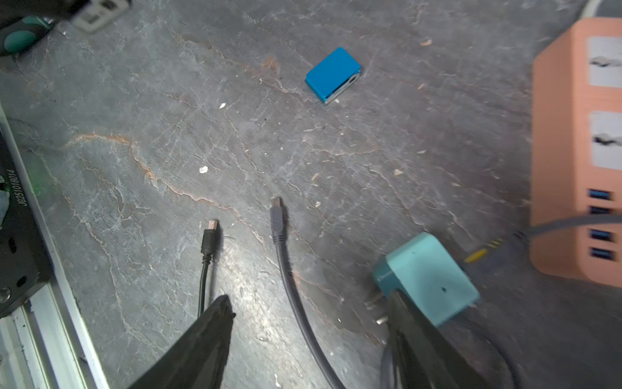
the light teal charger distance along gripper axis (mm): 32
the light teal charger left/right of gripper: right
